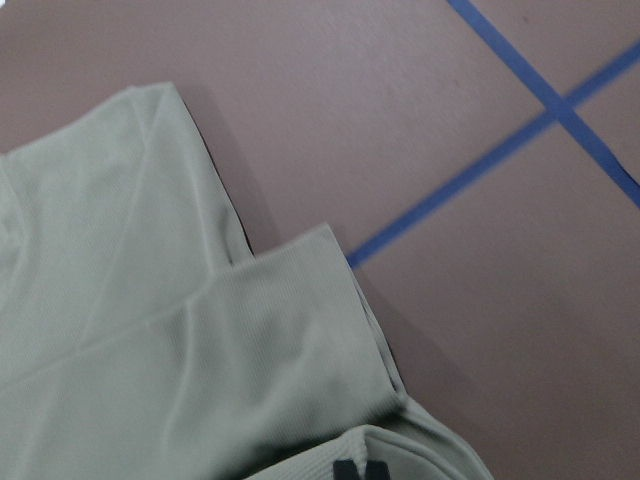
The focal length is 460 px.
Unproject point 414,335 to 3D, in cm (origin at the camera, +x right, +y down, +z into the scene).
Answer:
(5.5, 5.7, 27.1)

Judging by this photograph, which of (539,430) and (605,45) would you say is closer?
(539,430)

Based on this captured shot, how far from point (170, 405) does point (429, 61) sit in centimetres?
27.1

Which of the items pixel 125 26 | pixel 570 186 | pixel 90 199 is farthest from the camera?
pixel 125 26

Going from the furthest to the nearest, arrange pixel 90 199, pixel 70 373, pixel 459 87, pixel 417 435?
1. pixel 90 199
2. pixel 70 373
3. pixel 459 87
4. pixel 417 435

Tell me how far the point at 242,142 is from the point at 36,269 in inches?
7.68

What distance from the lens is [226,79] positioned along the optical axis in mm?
344

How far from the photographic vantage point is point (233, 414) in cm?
25.9

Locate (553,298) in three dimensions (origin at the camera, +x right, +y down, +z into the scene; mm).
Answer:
(127, 33, 252)

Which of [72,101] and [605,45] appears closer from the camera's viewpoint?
[605,45]

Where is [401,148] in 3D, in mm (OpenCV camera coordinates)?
(51, -57, 294)

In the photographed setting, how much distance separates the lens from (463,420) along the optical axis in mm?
255

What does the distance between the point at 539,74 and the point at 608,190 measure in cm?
8.0

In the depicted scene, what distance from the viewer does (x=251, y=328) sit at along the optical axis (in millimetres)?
276

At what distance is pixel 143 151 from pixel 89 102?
8.4 centimetres

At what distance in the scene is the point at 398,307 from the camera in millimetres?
276

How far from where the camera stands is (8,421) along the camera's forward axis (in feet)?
1.099

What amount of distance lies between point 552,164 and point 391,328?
5.21 inches

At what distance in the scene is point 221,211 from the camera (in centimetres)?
31.5

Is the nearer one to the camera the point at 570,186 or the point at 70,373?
the point at 570,186

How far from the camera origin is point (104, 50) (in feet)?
1.272

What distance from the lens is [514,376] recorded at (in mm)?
251

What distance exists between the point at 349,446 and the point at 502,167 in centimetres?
18.2
